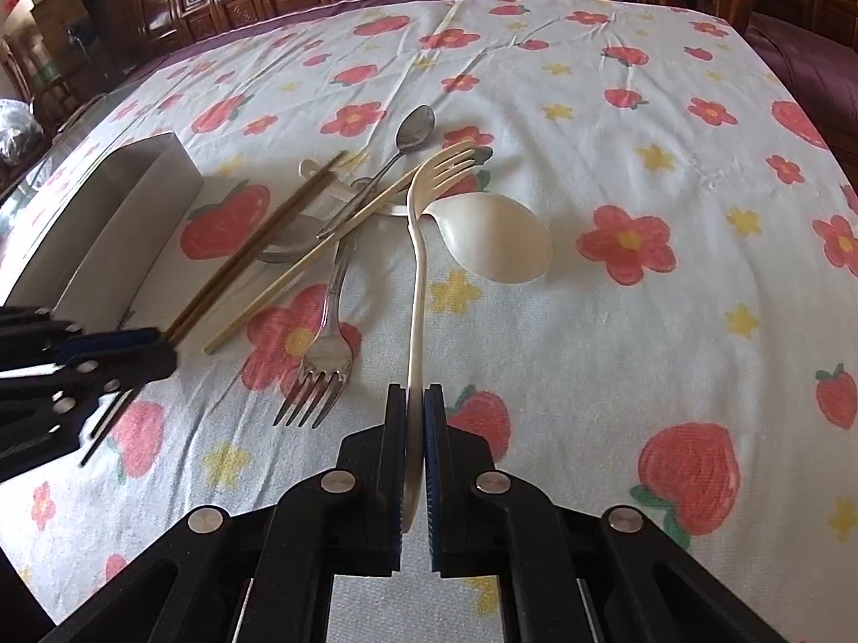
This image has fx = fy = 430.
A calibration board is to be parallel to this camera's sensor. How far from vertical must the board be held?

Approximately 56°.

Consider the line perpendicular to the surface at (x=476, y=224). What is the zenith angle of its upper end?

Approximately 16°.

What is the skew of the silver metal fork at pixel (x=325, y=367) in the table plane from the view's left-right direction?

Approximately 72°.

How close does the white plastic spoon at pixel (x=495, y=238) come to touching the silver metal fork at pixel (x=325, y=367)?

Approximately 1.5 inches.

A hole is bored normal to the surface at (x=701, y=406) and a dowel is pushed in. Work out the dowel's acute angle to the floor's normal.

Approximately 0°.

